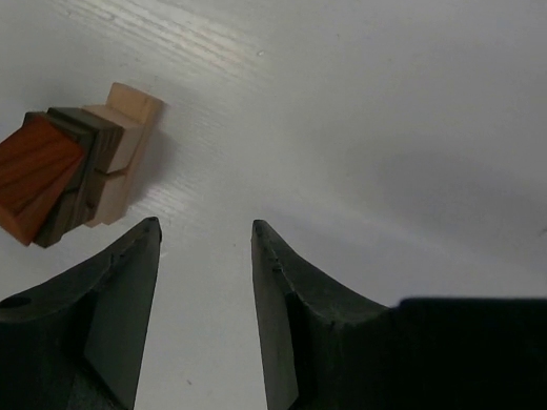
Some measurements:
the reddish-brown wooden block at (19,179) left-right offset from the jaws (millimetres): left: 79
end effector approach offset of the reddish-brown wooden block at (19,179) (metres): 0.03
